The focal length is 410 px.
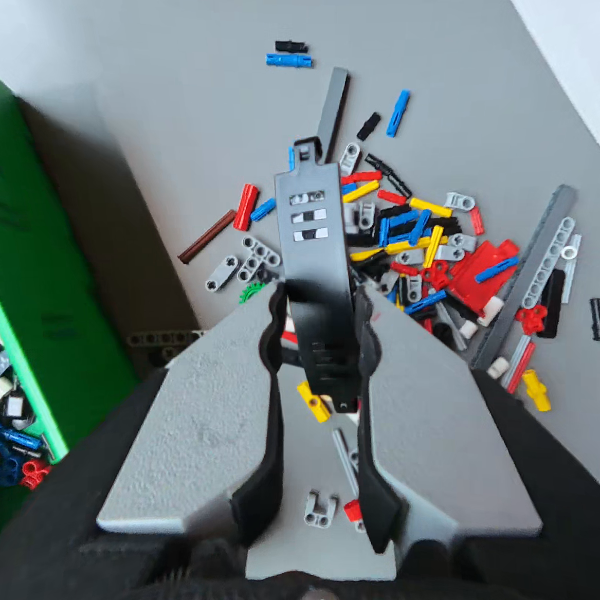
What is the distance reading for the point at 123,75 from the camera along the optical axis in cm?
23.5

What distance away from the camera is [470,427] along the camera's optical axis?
0.08 m

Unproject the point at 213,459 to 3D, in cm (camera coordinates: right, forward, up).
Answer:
(-1.5, 7.3, -2.9)

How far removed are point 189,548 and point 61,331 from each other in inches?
5.20

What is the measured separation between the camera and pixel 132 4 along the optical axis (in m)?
0.23

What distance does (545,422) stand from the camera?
9.13 inches

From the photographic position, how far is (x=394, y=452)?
0.237ft

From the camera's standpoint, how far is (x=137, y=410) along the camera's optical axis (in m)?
0.08

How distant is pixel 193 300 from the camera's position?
23.4 centimetres

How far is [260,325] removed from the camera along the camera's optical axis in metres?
0.11

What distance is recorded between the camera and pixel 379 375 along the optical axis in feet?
0.30

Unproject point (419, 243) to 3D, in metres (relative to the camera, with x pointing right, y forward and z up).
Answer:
(0.066, 0.226, 0.030)

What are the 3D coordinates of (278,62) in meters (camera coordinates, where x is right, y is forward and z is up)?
(-0.011, 0.231, 0.125)
